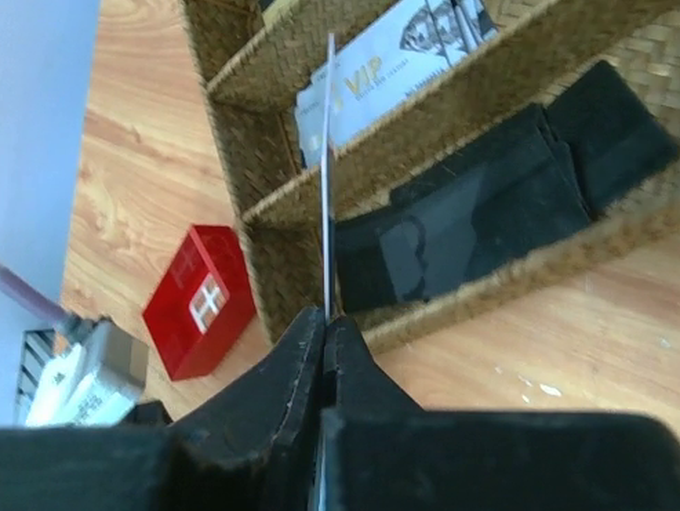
(1) Of point (632, 406) and point (359, 3), which sits deeper in the scene?
Solution: point (359, 3)
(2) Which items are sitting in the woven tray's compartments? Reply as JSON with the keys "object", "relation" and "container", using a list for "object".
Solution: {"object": ["white cards", "dark flat pouches or cloths"], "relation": "in", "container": "woven tray"}
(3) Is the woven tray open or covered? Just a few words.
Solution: Open, with no lid
(4) what depth is point (402, 329) at
Use cm. Leave out the unit.
Solution: 25.4
(5) Find out if the red block at pixel (202, 300) is farther than 70 cm from the camera
Answer yes or no.
Solution: No.
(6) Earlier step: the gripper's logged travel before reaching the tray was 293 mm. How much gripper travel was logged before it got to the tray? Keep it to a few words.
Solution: 293 mm
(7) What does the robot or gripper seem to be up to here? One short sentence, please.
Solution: It seems to be handling a thin item, held upright in its jaws, over a divided woven tray.
(8) Estimate depth: point (389, 167). Use cm. Leave out the unit.
Solution: 30.6
